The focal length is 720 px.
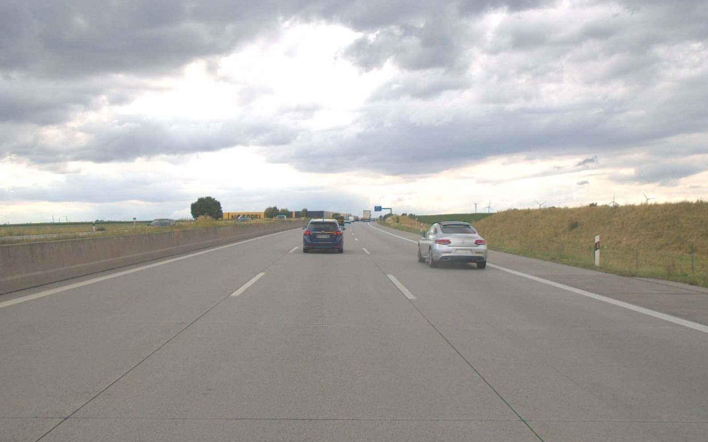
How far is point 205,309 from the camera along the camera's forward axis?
39.4ft

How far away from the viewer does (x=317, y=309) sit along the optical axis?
12.3 metres

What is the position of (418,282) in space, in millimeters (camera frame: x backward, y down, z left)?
(-17572, 1430, -1579)

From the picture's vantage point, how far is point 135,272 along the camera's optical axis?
19767 millimetres

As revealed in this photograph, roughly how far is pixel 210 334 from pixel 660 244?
189 ft

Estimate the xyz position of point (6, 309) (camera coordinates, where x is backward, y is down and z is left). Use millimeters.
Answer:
(-11745, 1383, 5685)

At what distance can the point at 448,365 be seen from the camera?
7.60 meters

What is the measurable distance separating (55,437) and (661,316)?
9.77 m

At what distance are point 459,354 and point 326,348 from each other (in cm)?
156

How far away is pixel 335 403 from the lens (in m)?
6.01

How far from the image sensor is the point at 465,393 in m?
6.42

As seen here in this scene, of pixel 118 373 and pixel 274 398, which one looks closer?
pixel 274 398

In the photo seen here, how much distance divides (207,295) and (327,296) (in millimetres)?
2385

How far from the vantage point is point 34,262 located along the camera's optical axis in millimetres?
15404

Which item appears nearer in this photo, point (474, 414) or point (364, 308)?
point (474, 414)

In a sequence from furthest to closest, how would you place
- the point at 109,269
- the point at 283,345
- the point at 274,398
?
the point at 109,269, the point at 283,345, the point at 274,398

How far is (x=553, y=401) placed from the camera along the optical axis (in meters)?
6.15

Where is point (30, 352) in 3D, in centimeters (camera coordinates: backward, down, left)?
(-813, 142, 366)

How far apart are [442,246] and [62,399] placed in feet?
52.6

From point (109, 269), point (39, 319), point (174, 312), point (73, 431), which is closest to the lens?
point (73, 431)

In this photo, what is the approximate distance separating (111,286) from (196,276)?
325 centimetres

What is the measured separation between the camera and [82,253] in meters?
18.4

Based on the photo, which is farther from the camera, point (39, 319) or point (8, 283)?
point (8, 283)
